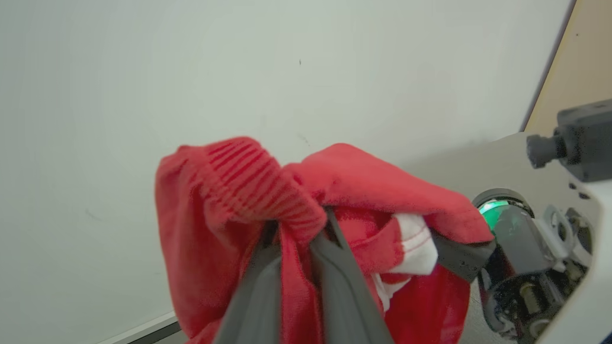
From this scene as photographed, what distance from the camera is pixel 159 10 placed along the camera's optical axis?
384 millimetres

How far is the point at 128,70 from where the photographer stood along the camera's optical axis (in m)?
0.391

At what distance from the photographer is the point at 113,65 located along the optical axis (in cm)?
37.6

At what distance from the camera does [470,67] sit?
2.939ft

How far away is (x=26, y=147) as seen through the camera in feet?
1.154

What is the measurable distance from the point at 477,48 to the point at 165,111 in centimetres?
88.3

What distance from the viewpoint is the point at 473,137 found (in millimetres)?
1118

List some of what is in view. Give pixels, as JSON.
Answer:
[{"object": "clothing", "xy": [221, 223]}]

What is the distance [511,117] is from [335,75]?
100.6 cm

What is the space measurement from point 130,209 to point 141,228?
0.044 meters

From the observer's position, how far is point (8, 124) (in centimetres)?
33.1

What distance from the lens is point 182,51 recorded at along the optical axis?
0.423 metres

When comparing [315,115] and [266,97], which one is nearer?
[266,97]

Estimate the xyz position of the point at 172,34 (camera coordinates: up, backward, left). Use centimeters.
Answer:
(19.6, -40.4, 19.0)

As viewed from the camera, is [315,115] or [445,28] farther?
[445,28]

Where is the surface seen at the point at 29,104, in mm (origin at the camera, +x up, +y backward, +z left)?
(85, -338, 345)

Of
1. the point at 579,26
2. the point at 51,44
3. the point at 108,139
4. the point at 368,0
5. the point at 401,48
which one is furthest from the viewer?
the point at 579,26

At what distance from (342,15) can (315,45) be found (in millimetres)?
79
